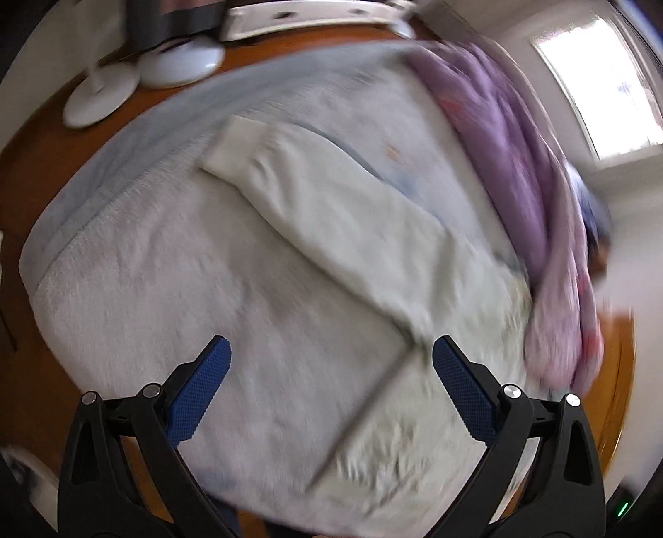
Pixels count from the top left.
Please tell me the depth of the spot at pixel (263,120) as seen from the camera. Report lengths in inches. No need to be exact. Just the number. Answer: 12
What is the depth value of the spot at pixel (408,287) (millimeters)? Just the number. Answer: 406
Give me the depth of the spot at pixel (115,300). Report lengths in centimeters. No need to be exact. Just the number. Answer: 23
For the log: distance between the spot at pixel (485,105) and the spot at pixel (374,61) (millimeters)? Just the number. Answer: 325
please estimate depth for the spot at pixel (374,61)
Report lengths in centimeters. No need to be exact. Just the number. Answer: 43
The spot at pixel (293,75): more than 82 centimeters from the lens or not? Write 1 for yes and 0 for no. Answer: 0
